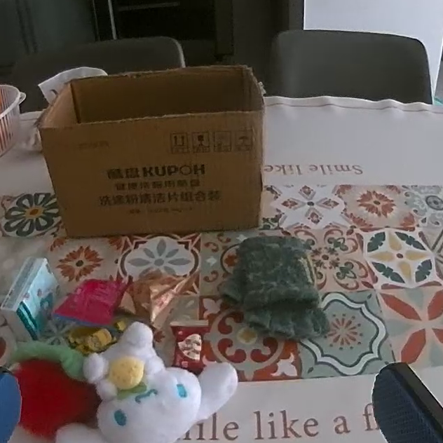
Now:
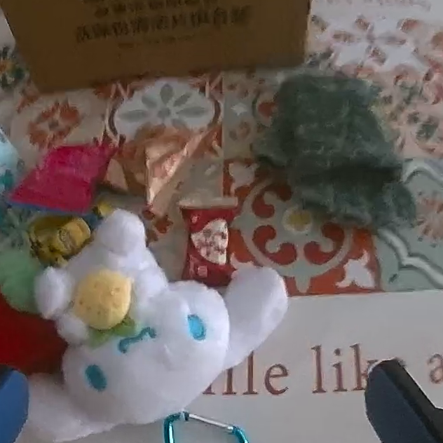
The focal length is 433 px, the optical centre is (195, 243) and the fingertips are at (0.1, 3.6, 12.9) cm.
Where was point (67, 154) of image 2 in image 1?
[95, 286]
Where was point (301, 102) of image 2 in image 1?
[252, 257]
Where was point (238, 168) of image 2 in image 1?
[209, 302]
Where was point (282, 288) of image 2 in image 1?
[235, 374]
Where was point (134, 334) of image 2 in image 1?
[144, 392]
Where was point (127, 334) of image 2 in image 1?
[140, 392]
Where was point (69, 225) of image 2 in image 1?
[97, 332]
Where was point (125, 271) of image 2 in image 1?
[140, 357]
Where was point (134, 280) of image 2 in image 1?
[145, 363]
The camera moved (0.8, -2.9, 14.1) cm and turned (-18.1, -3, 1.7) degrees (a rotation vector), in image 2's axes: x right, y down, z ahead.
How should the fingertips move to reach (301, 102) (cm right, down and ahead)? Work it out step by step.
In image 1: (252, 257)
Lens distortion: too large to triangulate
Depth ~ 27.8 cm
Right of the camera ~ 7.3 cm
Down from the camera ~ -9.6 cm
From the fingertips = (right, down, depth) - fingertips = (7.3, -9.6, 27.8) - (0.1, 3.6, 12.9) = (7.2, -13.2, 14.9) cm
Would the fingertips close on that exact spot? no
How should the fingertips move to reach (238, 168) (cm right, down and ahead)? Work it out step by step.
In image 1: (209, 302)
Lens distortion: small
Without the rotation = (209, 302) rotated by (18.1, 3, -1.7) degrees = (232, 163)
Parallax in x = 232 - 238 = -6 px, too small to triangulate
Depth ~ 28.7 cm
Right of the camera = (x - centre x) * depth / focal length = (238 - 195) * 28.7 / 433 = 2.9 cm
Down from the camera = (y - centre y) * depth / focal length = (168 - 243) * 28.7 / 433 = -5.0 cm
From the fingertips = (right, down, depth) - fingertips = (2.9, -5.0, 28.7) - (0.1, 3.6, 12.9) = (2.8, -8.6, 15.8) cm
Would the fingertips close on that exact spot? no
